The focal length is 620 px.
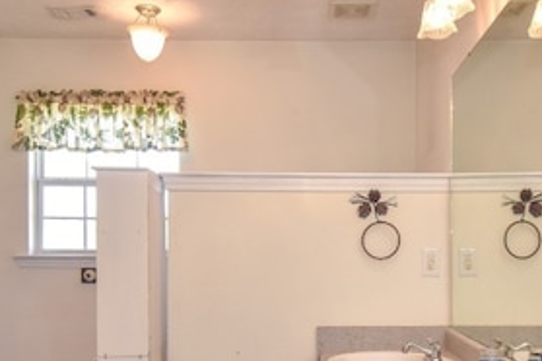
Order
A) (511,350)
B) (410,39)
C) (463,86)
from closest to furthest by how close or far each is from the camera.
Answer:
(511,350) < (463,86) < (410,39)

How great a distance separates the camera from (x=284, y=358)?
2.66 meters

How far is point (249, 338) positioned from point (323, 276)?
0.42 meters

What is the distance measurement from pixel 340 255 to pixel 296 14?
1.48m

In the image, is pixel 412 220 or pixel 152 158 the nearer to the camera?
pixel 412 220

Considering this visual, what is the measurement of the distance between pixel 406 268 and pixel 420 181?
386 millimetres

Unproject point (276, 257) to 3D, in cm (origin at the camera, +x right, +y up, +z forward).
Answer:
(3, -34, 271)

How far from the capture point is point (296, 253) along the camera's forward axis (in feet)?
8.89

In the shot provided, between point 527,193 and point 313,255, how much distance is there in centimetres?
105

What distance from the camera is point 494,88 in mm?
2196

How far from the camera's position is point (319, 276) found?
8.86 feet

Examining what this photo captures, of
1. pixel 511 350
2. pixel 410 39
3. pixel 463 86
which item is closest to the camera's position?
pixel 511 350

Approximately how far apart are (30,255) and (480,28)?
9.29 ft

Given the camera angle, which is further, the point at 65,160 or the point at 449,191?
the point at 65,160

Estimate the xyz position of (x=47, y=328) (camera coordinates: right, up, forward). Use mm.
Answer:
(-1344, -907, 3756)

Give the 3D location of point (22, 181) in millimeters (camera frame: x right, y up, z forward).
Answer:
(-1488, -26, 3881)

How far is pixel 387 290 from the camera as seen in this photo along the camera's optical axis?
8.80 feet

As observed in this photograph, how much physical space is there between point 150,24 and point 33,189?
1.27m

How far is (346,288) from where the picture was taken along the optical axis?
2691 mm

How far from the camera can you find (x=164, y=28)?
3770 mm

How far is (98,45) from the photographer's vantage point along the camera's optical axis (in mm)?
3992

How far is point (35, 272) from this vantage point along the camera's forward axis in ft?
12.5

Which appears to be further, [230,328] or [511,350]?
[230,328]
